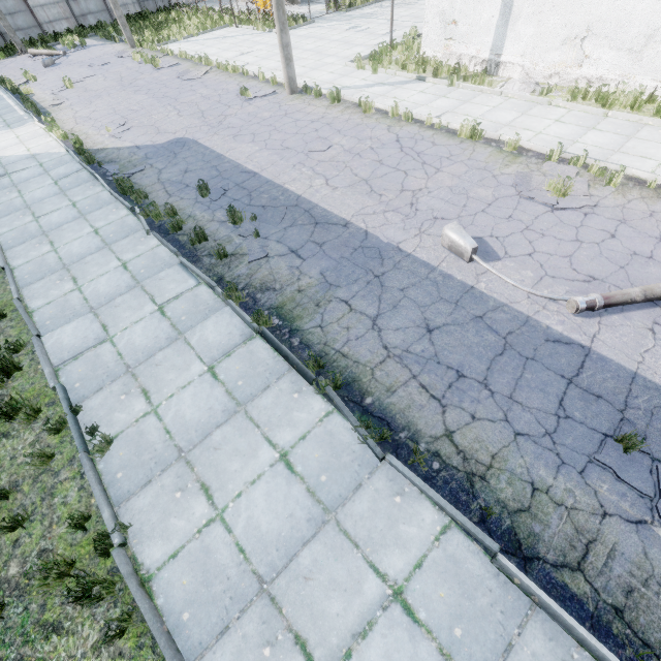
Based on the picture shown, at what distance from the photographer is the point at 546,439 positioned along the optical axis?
4.32 meters

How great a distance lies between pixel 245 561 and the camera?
3807mm

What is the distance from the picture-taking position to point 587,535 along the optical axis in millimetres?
3656

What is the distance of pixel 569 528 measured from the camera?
146 inches

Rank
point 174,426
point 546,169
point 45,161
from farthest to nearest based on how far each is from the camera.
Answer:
1. point 45,161
2. point 546,169
3. point 174,426

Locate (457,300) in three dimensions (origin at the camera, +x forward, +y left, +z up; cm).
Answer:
(593, -227, 55)

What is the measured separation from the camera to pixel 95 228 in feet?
28.1

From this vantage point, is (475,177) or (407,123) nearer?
(475,177)

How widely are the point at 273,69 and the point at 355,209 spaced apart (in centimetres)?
1306

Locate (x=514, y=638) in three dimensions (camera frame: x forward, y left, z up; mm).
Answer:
(3211, -1791, -2995)

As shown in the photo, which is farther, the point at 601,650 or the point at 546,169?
the point at 546,169

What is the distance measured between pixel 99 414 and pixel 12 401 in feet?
5.54

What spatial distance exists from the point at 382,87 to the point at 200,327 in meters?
12.7

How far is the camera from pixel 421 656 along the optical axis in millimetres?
3195

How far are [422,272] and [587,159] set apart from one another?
579 cm

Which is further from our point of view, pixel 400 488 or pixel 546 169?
pixel 546 169

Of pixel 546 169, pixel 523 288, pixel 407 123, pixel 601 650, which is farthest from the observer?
pixel 407 123

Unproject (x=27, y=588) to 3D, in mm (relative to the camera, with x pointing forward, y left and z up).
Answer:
(3844, 3525, -2997)

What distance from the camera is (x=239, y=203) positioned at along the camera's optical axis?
8.66 meters

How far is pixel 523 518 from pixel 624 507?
1154 mm

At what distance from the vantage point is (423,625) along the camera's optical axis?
3330 mm

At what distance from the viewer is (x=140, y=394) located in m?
5.34

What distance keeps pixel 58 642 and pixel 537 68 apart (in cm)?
1817
